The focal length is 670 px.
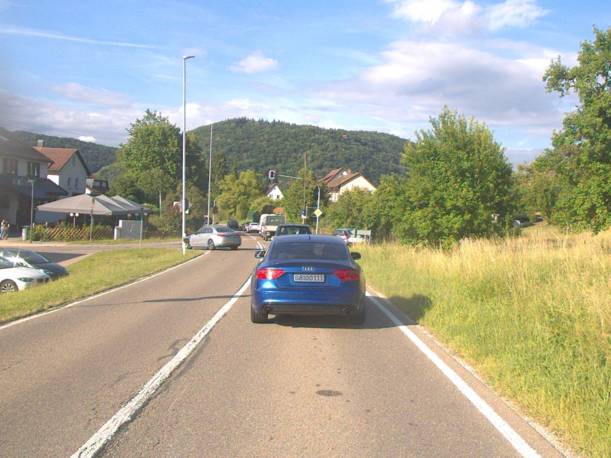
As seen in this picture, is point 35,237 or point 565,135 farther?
point 35,237

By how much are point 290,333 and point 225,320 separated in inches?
69.2

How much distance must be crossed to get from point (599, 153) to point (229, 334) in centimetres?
1958

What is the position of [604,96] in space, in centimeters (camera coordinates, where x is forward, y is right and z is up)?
(2419, 1096, 463)

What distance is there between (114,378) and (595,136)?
21386 millimetres

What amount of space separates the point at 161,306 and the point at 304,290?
4071 millimetres

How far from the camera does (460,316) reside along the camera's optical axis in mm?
9971

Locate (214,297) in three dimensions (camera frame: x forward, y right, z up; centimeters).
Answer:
(1439, -194, -139)

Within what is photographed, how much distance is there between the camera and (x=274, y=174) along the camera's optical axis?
6455 centimetres

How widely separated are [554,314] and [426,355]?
329 cm

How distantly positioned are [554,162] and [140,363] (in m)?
23.4

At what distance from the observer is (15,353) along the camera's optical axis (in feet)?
26.2

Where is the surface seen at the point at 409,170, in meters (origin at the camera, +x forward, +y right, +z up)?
(31.39, 4.91, 2.65)

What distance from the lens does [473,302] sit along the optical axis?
12125 mm

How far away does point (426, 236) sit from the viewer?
29.3 m

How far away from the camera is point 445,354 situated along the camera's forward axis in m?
8.24

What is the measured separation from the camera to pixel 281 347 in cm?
853

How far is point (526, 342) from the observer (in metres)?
8.06

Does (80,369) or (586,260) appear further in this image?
(586,260)

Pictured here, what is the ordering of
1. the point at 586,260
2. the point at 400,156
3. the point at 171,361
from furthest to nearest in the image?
1. the point at 400,156
2. the point at 586,260
3. the point at 171,361

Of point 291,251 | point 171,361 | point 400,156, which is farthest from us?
point 400,156

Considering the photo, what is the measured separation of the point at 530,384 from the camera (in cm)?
619
